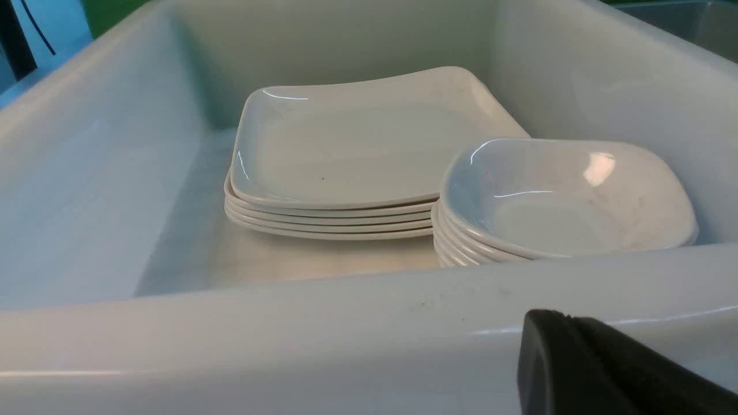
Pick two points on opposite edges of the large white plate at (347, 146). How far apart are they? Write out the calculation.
Actual size ≈ 23.1 cm
Edges: (232, 157), (518, 124)
Size in the image = √((518 - 232)² + (157 - 124)²) = 288 px
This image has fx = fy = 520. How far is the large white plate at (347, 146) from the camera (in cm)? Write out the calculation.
Depth = focal length × actual size / size in the image = 520 × 23.1 / 288 = 41.7 cm
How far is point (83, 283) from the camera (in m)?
0.31
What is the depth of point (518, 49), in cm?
50.8
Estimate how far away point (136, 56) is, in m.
0.41
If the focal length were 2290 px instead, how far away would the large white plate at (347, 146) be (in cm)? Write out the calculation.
Depth = focal length × actual size / size in the image = 2290 × 23.1 / 288 = 183.7 cm
